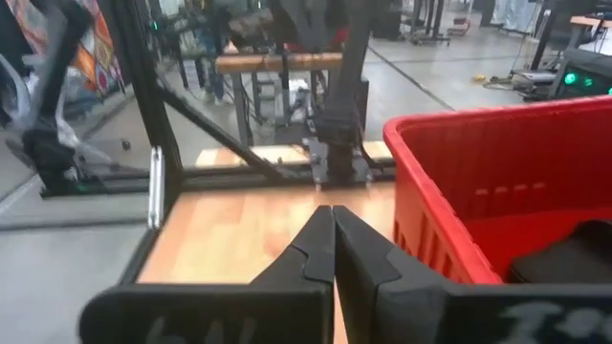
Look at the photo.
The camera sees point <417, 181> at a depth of 321 millimetres.
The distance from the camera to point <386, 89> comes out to 3750 millimetres.
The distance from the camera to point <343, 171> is 663 millimetres.
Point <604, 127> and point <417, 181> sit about 370 millimetres from each other.
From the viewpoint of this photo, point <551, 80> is 3388 millimetres away.
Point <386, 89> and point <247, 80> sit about 2404 millimetres from each other.
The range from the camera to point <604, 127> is 462 millimetres.
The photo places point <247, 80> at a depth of 1798 millimetres.
